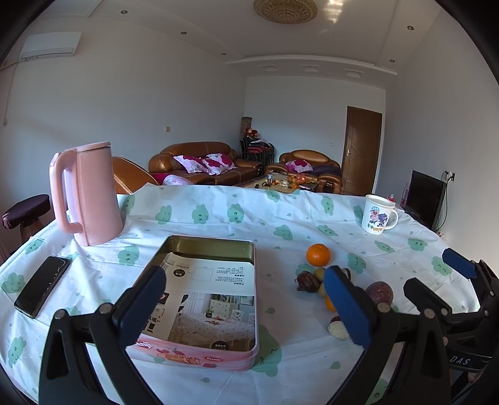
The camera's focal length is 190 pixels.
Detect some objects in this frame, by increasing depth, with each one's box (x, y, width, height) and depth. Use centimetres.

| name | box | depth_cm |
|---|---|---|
| dark dried fruit | [365, 281, 29, 24] | 19.9 |
| pink rectangular tin box | [133, 235, 126, 136] | 20.0 |
| dark dried fruit | [296, 270, 24, 23] | 25.3 |
| pink electric kettle | [50, 142, 74, 104] | 31.0 |
| orange fruit | [306, 244, 25, 23] | 32.0 |
| white cartoon mug | [361, 194, 38, 41] | 43.4 |
| brown leather sofa | [112, 156, 47, 38] | 113.6 |
| pink floral pillow | [162, 174, 32, 11] | 148.7 |
| brown leather sofa | [148, 142, 115, 44] | 244.8 |
| pink floral pillow | [174, 155, 35, 19] | 249.8 |
| pink floral pillow | [202, 158, 26, 17] | 287.6 |
| pink floral pillow | [206, 153, 31, 17] | 324.8 |
| brown leather sofa | [265, 150, 77, 44] | 326.2 |
| pink floral pillow | [286, 160, 27, 13] | 359.1 |

